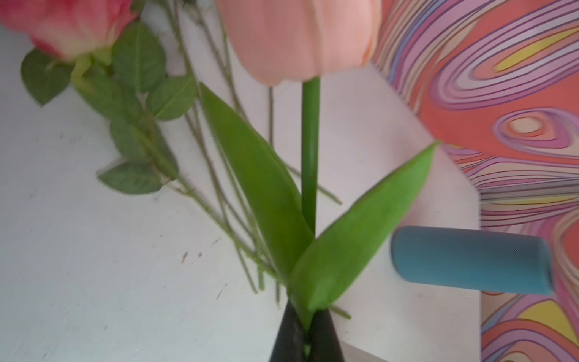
Q: Compute the norm of the vector from the spot at pixel (572, 358) to the spot at pixel (54, 303). (in cm) Roughly is fine.
A: 94 centimeters
Q: What's the depth of the spot at pixel (12, 311) in this frame, in cm? Roughly is fine.
A: 20 centimeters
Q: what is distance between the spot at pixel (416, 110) and the spot at pixel (409, 108)
(in cm) Roughly is fine.
A: 2 centimeters
Q: Pick the farther one: the spot at pixel (572, 358) or the spot at pixel (170, 194).
A: the spot at pixel (572, 358)
